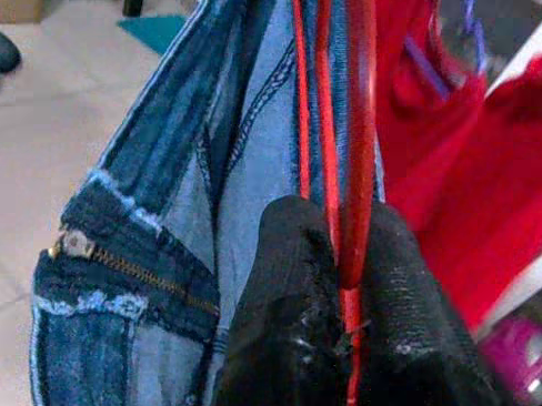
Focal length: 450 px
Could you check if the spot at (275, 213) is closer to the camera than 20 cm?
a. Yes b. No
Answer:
a
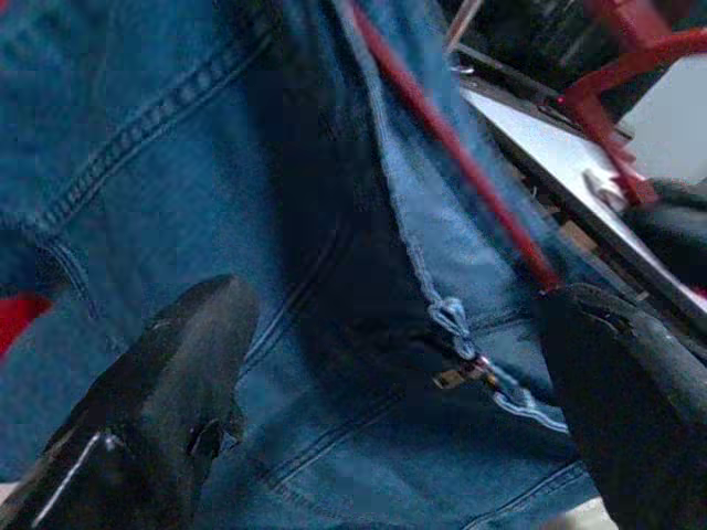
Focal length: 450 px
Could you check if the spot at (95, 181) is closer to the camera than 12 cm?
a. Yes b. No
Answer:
b
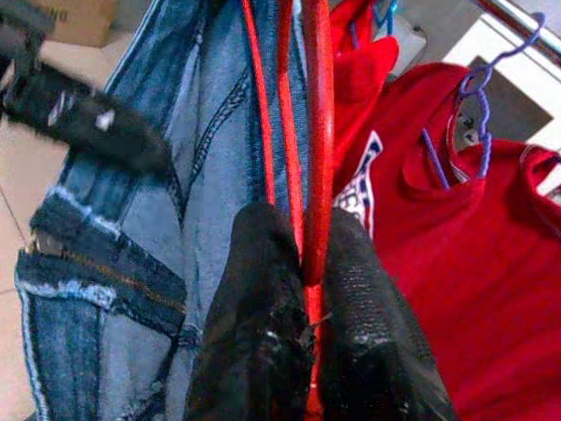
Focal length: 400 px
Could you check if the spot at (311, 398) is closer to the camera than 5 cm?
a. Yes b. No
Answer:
b
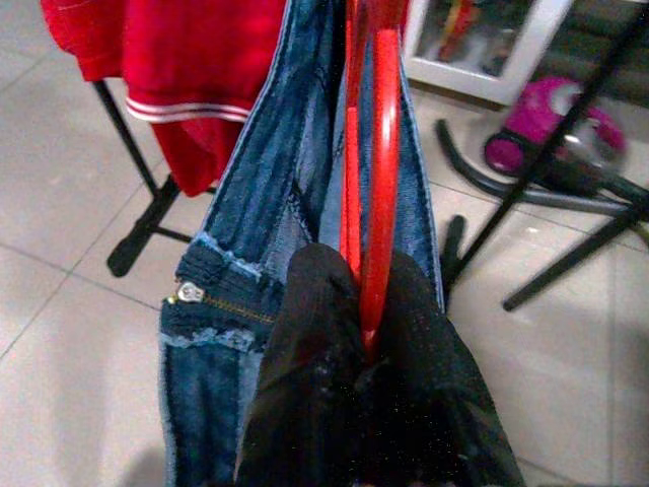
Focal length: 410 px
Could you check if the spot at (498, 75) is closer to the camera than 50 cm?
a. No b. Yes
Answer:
a
